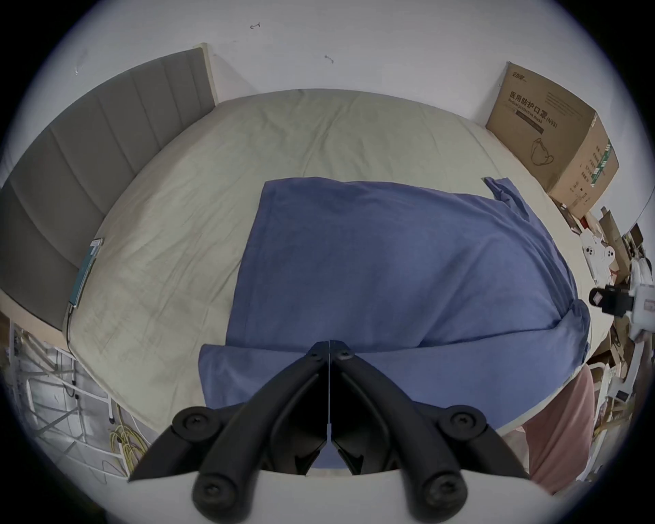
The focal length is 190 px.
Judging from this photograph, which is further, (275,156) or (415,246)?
(275,156)

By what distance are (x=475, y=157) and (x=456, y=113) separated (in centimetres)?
64.3

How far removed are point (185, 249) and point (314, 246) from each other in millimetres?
177

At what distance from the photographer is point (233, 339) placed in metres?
0.16

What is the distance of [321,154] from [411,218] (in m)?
0.20

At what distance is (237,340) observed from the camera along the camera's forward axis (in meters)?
0.16

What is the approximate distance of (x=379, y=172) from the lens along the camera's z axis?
0.976ft

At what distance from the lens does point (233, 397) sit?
13.0cm

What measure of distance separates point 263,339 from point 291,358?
3.3 centimetres

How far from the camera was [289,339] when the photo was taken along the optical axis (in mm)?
168

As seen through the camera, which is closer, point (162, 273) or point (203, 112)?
point (162, 273)

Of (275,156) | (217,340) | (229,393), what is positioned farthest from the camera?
(275,156)

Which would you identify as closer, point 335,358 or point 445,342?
point 335,358

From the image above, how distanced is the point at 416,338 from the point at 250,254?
7.89 inches

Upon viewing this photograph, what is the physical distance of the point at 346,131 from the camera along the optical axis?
38.2 centimetres

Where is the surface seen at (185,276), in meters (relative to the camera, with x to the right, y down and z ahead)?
(-0.175, 0.017, 0.197)

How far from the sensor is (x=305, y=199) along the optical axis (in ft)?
0.84

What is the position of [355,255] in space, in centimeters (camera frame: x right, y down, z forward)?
(3.1, -0.9, 21.5)

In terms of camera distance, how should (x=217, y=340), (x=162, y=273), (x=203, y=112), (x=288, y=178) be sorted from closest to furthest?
(x=217, y=340) → (x=162, y=273) → (x=288, y=178) → (x=203, y=112)

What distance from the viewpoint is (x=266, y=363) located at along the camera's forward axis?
149mm

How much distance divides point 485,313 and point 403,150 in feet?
1.14

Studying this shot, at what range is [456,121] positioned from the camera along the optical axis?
582mm

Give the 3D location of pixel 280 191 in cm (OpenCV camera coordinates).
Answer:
(-6.8, -10.5, 26.7)
